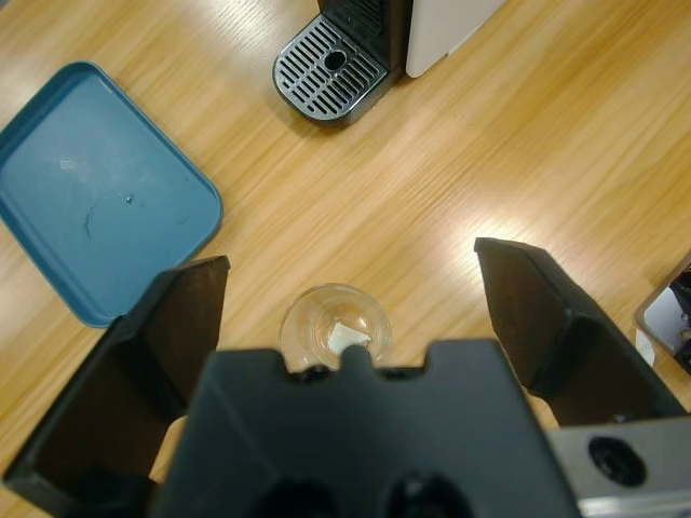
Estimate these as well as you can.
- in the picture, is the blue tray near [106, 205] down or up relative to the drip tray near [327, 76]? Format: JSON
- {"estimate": "down"}
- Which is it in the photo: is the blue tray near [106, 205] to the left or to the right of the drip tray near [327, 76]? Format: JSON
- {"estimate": "left"}
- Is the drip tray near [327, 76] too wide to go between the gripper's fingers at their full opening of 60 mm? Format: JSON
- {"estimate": true}
